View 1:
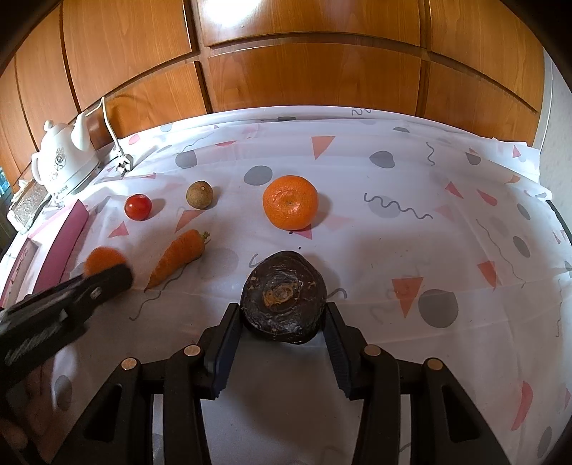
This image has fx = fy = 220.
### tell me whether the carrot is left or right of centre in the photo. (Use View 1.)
left

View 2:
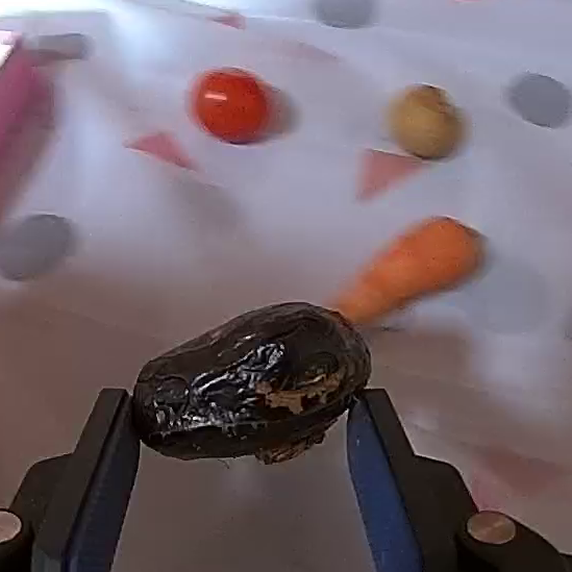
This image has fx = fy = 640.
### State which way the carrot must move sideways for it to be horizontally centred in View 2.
left

